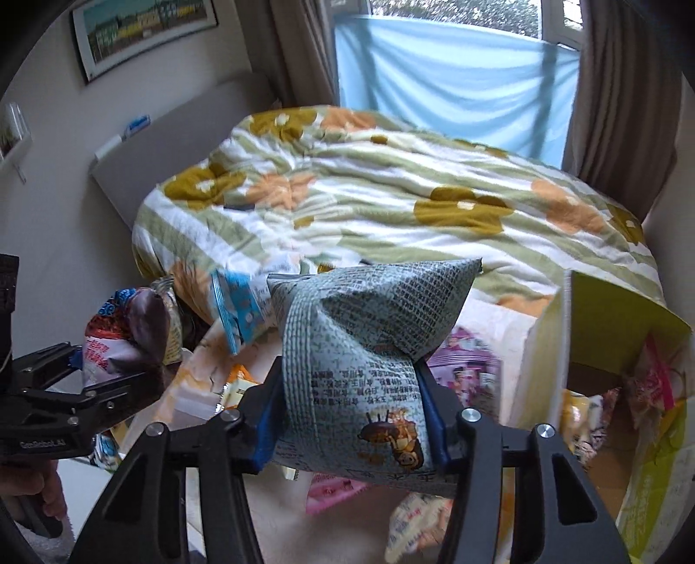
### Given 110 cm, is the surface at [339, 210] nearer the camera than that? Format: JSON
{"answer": true}

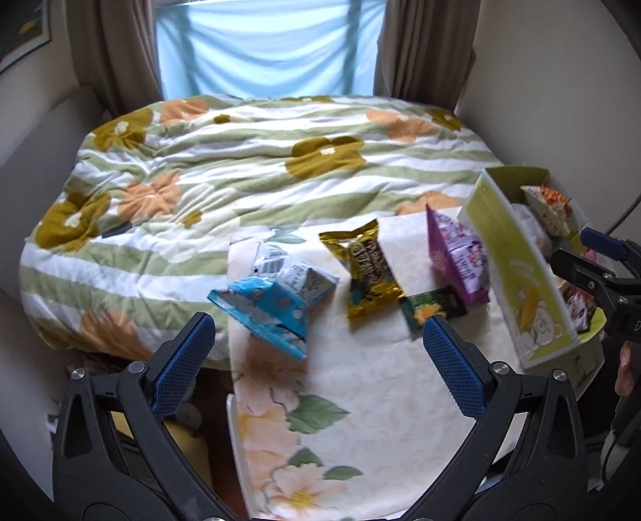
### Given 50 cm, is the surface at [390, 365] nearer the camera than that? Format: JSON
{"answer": true}

